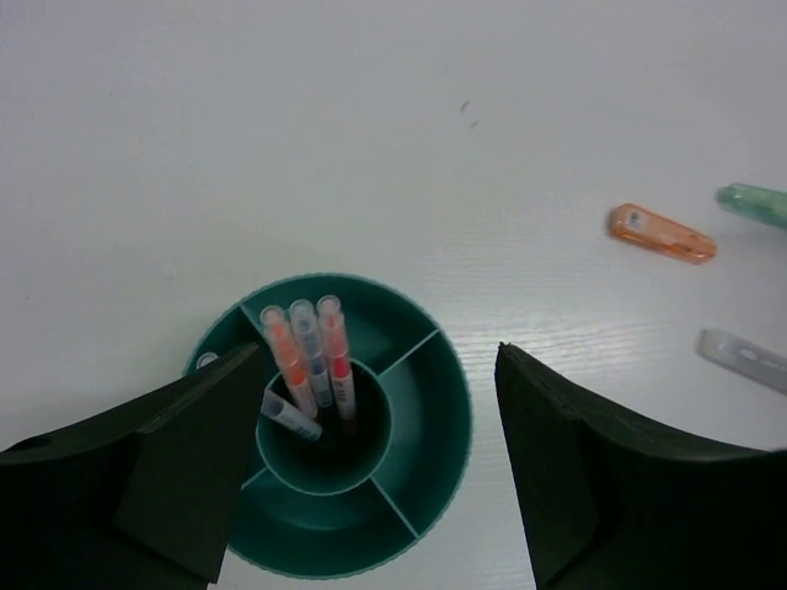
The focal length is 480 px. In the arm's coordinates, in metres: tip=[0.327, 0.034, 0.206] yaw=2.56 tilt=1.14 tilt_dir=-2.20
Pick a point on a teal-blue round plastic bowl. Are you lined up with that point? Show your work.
Teal-blue round plastic bowl: at (433, 412)
Spot straight below the gripper: (368, 379)
Gap right in the picture: about 0.040 m
Gap up in the picture: about -0.013 m
Picture right, in the arm's axes = (cos(yaw), sin(yaw)) = (cos(2.56), sin(2.56)) = (-0.836, 0.549)
Picture up, in the arm's axes = (-sin(yaw), cos(yaw)) = (-0.549, -0.836)
Move = gap right * picture right + gap up * picture up = 0.040 * (-0.836, 0.549) + (-0.013) * (-0.549, -0.836) = (-0.026, 0.033) m
Goal = tip + move = (0.327, 0.034) + (-0.026, 0.033) = (0.301, 0.067) m
Distance to move = sqrt((-0.026)^2 + 0.033^2) = 0.042 m
Lined up (within 0.02 m)? 0.042 >= 0.02, so no
